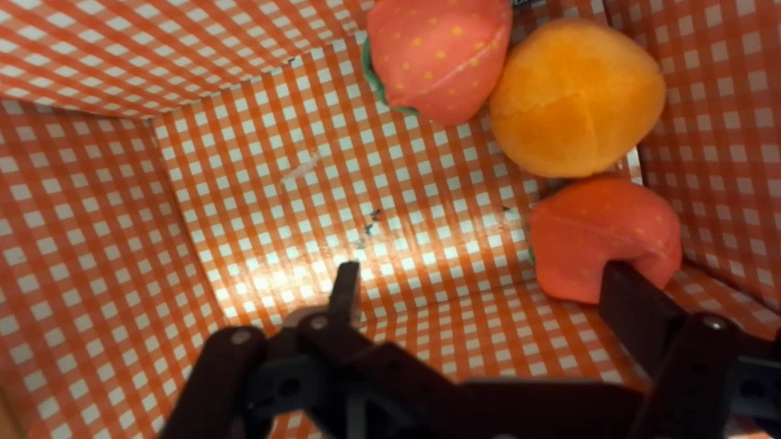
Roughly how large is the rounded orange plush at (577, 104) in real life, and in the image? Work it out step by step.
Real span ≈ 5.3 cm
Edge pixels: (518, 45), (626, 153)
Span in pixels = √((626 - 518)² + (153 - 45)²) = 153 px
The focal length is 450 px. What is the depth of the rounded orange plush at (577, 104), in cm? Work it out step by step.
Depth = focal length · real span / span in pixels = 450 · 5.3 / 153 = 15.6 cm
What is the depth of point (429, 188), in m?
0.218
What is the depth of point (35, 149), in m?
0.174
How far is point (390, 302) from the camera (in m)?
0.235
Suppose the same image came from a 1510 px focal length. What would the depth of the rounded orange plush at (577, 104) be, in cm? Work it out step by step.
Depth = focal length · real span / span in pixels = 1510 · 5.3 / 153 = 52.3 cm
